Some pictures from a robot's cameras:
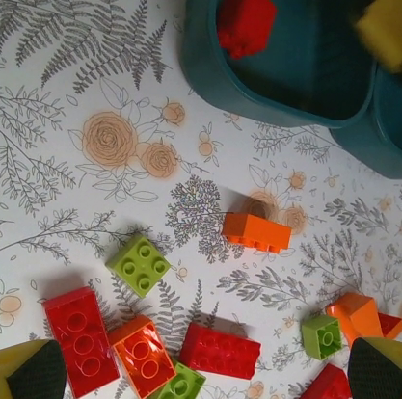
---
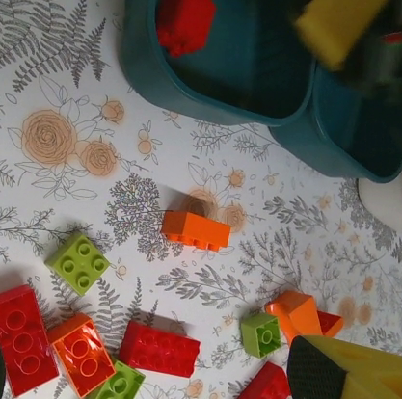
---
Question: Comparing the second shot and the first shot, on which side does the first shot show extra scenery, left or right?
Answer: Left.

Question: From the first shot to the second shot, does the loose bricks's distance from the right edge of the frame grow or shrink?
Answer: Grow.

